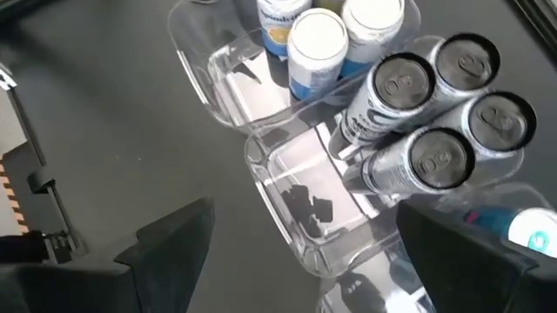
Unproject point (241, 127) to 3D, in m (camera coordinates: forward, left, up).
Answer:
(0.409, 0.053, 0.045)

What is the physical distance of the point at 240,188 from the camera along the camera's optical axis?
1.302 feet

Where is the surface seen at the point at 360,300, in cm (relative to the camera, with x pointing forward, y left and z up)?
(36.7, -10.8, -18.7)

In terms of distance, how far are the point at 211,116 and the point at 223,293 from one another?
24.9cm

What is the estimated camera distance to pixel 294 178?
39.6cm

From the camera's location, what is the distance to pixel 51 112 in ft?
1.412

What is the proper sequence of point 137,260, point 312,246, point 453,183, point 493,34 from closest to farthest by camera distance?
point 137,260, point 453,183, point 312,246, point 493,34

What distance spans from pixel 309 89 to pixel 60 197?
1.282ft

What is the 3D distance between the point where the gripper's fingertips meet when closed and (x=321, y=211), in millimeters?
288

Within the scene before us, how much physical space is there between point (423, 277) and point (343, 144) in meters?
0.318

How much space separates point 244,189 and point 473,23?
42.8 centimetres

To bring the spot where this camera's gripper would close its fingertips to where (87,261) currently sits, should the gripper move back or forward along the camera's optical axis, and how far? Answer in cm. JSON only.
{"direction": "back", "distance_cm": 4.9}

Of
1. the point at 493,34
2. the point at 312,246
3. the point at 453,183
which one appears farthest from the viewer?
the point at 493,34

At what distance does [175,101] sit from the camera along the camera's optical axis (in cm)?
42.2

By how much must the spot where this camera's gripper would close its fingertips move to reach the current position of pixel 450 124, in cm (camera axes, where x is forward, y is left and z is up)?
(14.4, -14.5, 4.9)

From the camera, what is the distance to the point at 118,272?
55 mm

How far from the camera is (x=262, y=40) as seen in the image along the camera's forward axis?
429 millimetres

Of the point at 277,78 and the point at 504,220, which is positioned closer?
the point at 504,220

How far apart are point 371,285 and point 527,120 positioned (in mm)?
257

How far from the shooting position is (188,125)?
0.415 metres

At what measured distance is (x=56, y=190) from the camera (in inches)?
16.16

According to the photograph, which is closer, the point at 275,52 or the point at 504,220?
the point at 504,220

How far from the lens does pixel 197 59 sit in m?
0.430

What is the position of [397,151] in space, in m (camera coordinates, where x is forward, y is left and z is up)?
(0.254, -0.108, 0.006)

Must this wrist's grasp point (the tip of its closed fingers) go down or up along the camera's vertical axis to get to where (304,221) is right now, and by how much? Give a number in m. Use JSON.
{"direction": "down", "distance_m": 0.068}

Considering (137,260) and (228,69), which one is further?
(228,69)

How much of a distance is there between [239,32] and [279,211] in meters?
0.278
